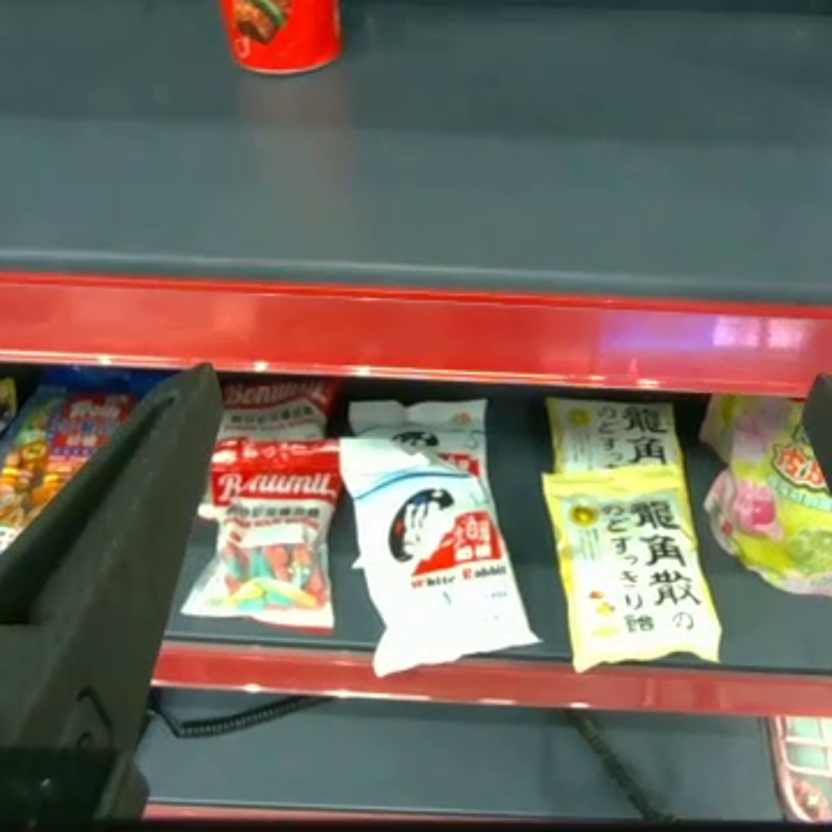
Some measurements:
**Do you know how wide the snack bag near <639, 599> is in cm? Number only.**
11.2

